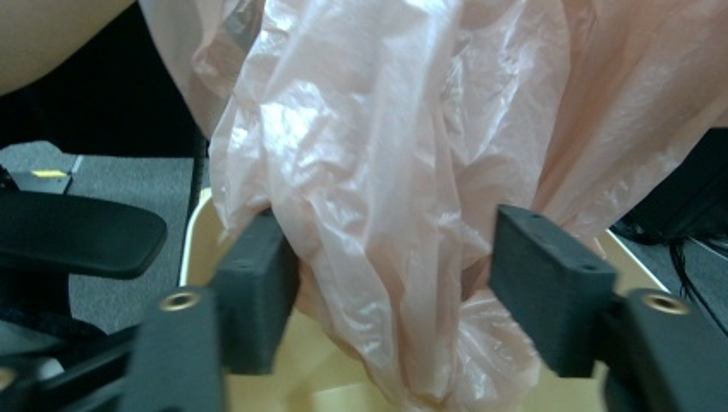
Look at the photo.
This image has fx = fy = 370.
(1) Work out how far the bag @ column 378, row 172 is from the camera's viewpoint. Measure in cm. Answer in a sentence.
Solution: From the viewpoint of this photo, the bag @ column 378, row 172 is 9.0 cm away.
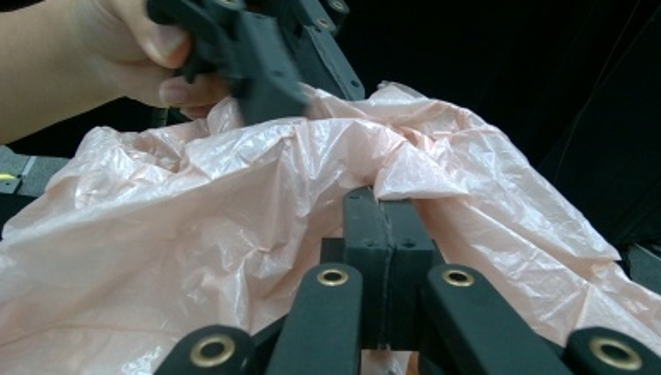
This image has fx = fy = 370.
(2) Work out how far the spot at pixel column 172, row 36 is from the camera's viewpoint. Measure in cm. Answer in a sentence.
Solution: From the viewpoint of this photo, the spot at pixel column 172, row 36 is 14.0 cm away.
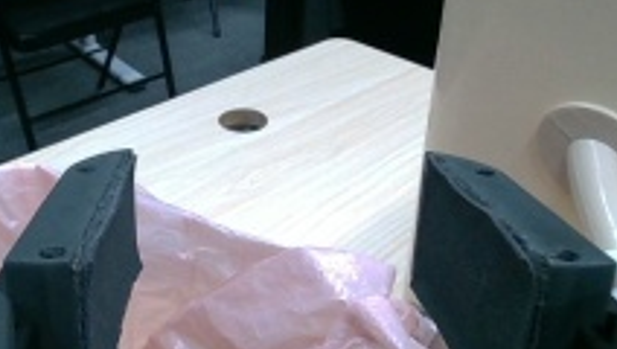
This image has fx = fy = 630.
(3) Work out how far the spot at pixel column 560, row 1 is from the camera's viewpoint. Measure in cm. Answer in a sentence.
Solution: From the viewpoint of this photo, the spot at pixel column 560, row 1 is 18.8 cm away.
